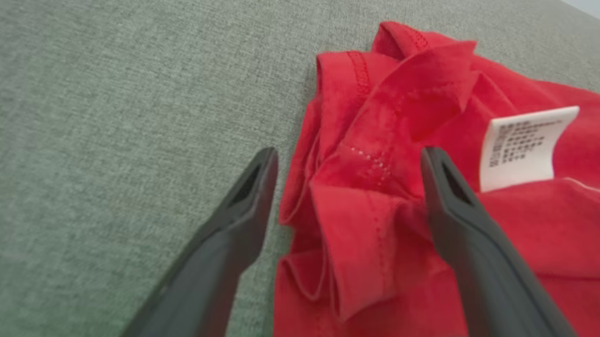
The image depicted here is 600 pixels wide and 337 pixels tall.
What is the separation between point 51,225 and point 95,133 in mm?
28

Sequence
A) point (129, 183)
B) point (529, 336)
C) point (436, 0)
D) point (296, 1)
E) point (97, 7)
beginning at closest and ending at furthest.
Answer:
point (529, 336)
point (129, 183)
point (97, 7)
point (296, 1)
point (436, 0)

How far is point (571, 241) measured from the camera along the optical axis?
0.116 m

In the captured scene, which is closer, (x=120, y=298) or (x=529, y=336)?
(x=529, y=336)

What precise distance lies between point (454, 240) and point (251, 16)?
123mm

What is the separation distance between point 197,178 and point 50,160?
3.9 cm

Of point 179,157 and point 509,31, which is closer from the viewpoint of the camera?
point 179,157

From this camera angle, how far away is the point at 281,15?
0.157 m

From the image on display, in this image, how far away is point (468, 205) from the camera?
0.078 m

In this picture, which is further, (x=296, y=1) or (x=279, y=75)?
(x=296, y=1)

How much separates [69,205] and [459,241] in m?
0.099

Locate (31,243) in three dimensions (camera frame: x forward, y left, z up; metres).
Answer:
(0.096, 0.067, -0.019)

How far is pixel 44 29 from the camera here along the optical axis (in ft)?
0.407

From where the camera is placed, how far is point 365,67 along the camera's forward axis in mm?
133

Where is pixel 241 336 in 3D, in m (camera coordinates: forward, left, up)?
(0.097, 0.015, -0.044)

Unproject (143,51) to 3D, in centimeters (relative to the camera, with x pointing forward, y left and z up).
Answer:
(12.9, 5.5, 4.1)

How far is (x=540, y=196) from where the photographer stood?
118mm

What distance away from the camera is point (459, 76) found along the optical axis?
11.5cm

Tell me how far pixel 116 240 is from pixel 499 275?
9.3 cm

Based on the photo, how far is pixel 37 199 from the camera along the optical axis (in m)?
0.100

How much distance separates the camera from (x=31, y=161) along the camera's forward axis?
0.104 meters

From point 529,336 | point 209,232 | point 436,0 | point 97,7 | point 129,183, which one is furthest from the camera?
point 436,0
